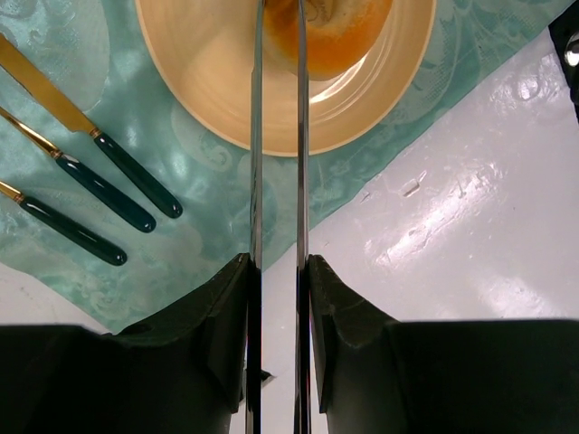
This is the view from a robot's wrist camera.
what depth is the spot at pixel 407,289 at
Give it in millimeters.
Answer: About 379 mm
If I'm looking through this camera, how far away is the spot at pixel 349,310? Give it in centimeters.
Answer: About 8.5 cm
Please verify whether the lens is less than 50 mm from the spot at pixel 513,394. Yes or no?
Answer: Yes
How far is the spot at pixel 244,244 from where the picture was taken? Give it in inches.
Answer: About 12.2 in
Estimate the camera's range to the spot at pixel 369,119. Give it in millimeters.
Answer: About 269 mm
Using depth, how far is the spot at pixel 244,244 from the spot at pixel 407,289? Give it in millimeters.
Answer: About 187 mm
